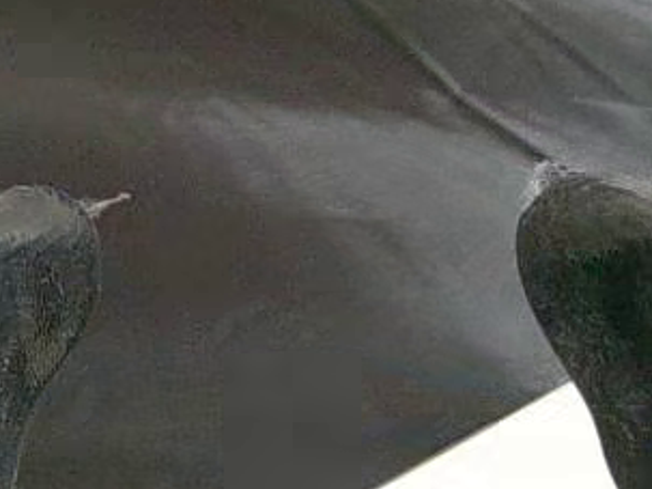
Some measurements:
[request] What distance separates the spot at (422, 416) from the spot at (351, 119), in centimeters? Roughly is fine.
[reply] approx. 13 cm
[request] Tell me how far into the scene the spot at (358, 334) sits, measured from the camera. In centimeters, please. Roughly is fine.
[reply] approx. 23 cm
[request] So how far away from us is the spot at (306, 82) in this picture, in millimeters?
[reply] approx. 319 mm
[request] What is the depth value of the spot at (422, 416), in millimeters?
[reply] approx. 214 mm
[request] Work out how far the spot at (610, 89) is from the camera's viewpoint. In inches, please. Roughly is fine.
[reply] approx. 14 in
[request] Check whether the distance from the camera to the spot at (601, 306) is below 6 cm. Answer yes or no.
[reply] no
